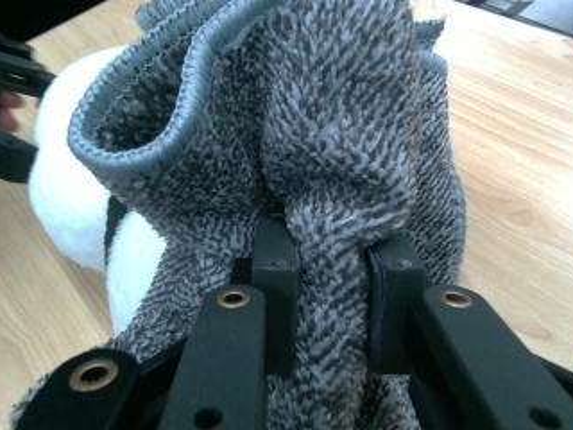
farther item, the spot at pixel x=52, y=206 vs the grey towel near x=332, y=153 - the spot at pixel x=52, y=206
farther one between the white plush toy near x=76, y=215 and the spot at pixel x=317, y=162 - the white plush toy near x=76, y=215
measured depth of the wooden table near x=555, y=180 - 0.250 meters
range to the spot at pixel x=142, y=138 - 0.089 meters
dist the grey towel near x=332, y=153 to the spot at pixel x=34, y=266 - 0.264 meters
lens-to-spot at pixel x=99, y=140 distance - 0.083 meters
